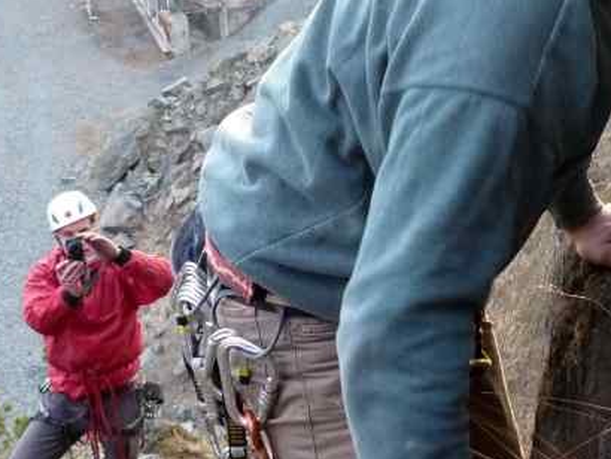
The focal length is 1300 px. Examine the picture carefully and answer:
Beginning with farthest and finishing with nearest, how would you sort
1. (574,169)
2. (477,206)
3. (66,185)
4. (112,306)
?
(66,185) → (112,306) → (574,169) → (477,206)

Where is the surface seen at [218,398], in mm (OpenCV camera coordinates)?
(-242, 475, 3706)

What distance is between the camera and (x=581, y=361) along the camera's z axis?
154 inches

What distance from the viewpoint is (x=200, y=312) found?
360cm

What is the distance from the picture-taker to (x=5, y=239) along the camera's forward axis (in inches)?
800

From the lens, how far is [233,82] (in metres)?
20.6

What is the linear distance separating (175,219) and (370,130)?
1564cm

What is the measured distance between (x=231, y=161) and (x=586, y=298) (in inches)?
49.5

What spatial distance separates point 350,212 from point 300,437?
74cm

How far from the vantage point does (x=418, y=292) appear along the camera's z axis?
8.03ft

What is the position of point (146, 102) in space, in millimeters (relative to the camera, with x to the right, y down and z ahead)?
(-2761, -2234, 23397)

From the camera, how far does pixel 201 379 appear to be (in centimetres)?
374

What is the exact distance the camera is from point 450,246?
2434 millimetres

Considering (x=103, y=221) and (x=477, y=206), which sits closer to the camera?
(x=477, y=206)

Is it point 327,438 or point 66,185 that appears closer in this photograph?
point 327,438

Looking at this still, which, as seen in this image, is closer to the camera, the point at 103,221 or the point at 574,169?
the point at 574,169

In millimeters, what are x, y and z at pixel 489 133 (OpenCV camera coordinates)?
(339, -178, 2390)

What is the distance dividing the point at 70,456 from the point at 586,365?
192 inches

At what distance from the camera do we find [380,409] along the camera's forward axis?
99.7 inches

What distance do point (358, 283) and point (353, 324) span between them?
0.08 metres

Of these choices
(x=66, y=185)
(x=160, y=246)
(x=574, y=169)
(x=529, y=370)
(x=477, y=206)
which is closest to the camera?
(x=477, y=206)

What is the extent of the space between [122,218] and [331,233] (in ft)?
52.7

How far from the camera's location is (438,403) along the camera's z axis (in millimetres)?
2506
